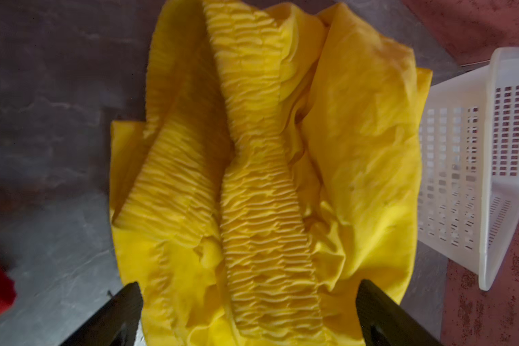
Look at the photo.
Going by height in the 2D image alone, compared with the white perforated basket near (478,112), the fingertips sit lower.
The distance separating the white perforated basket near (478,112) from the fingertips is 311 mm.
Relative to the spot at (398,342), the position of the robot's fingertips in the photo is higher.
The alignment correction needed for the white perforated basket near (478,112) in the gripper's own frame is 253 mm right and 22 mm up.
